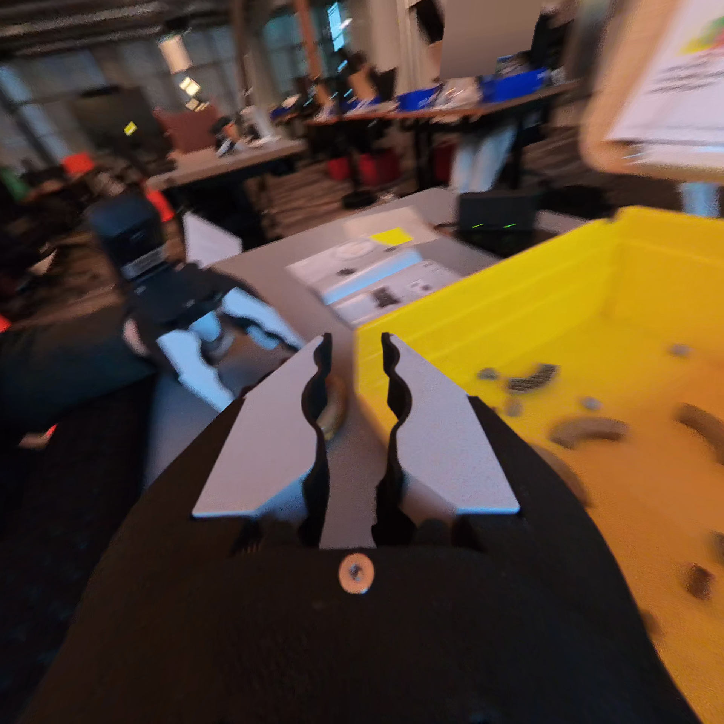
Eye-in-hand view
In this image, the depth of the yellow bin at (490, 305) is roughly 25.4 cm.
From the viewpoint of this photo, the point at (603, 211) is 206.1 cm away.
Of the point at (56, 56) and the point at (39, 557), the one nearer the lens is the point at (39, 557).
Of the point at (317, 184) and the point at (663, 559), the lower depth value goes to the point at (663, 559).
Comparing the point at (57, 531) and the point at (417, 106), the more distant object is the point at (417, 106).
Going straight from the yellow bin at (490, 305) to the point at (39, 557) covers 38.7 cm.
Between the point at (417, 106) and the point at (56, 56), the distance is 571.5 cm.
